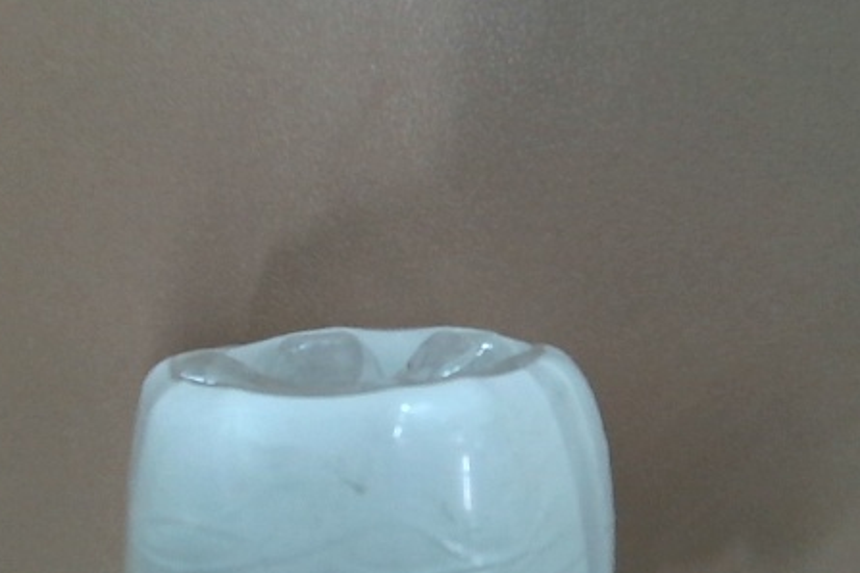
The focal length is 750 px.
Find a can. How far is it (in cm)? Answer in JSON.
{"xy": [364, 516], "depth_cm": 11.4}
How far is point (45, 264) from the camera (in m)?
0.154
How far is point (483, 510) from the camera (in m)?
0.117
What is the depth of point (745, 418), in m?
0.151
